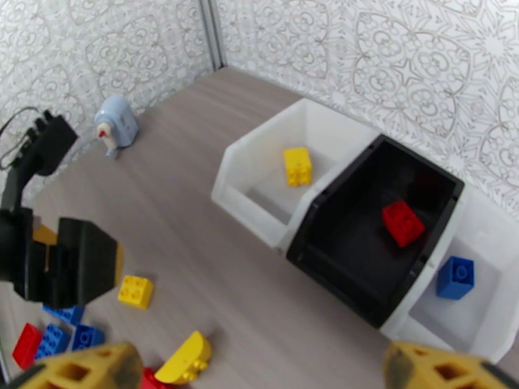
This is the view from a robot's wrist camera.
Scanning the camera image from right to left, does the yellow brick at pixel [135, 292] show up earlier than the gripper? no
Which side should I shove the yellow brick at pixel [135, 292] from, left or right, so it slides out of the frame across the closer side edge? right
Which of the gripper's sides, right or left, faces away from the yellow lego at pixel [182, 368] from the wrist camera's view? right
